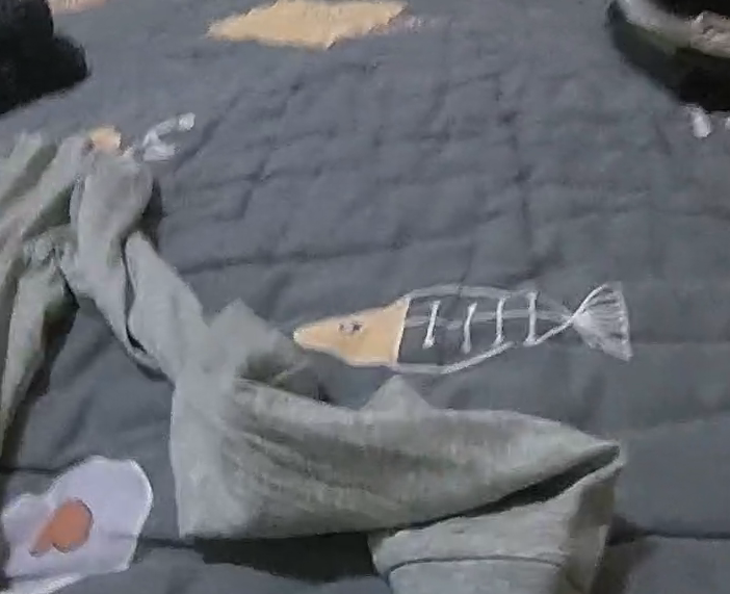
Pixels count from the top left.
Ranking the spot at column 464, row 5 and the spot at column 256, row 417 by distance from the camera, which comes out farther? the spot at column 464, row 5
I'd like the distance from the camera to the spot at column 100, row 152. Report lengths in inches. 19.5 in
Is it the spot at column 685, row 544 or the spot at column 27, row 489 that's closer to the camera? the spot at column 685, row 544
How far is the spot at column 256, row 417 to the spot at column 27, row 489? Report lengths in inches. 4.8 in
